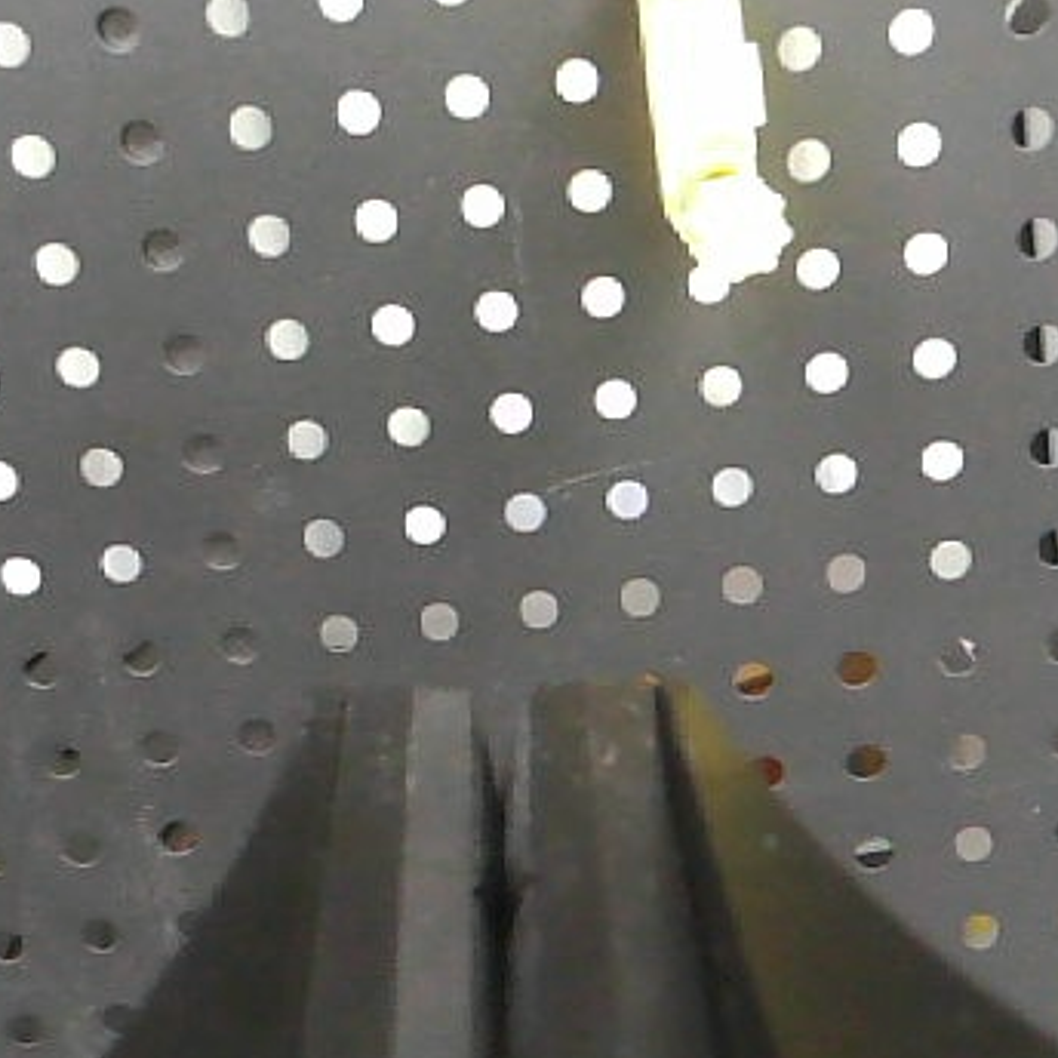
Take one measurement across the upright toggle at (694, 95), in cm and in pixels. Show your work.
Physical size ≈ 1.5 cm
Opposite edges: (648, 100), (761, 88)
Apparent size = sqrt((761 - 648)^2 + (100 - 88)^2) = 114 px
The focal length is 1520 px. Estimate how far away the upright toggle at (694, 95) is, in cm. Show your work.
Distance = focal length * physical size / apparent size = 1520 * 1.5 / 114 = 20.0 cm
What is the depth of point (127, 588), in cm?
23.7
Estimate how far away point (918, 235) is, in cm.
22.3
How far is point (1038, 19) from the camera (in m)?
0.215
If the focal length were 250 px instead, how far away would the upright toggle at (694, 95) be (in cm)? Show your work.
Distance = focal length * physical size / apparent size = 250 * 1.5 / 114 = 3.3 cm
